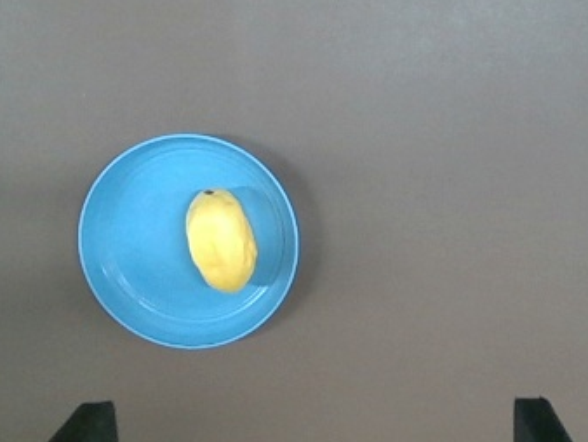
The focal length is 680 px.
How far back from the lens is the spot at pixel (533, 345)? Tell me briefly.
Relative to the camera, the spot at pixel (533, 345) sits at a depth of 628 millimetres.
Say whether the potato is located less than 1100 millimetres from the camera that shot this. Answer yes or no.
yes
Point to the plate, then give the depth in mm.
(138, 253), 639 millimetres
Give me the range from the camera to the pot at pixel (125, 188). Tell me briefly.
I can't tell, because I don't see any pot.
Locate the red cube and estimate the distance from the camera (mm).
I can't see the red cube here.
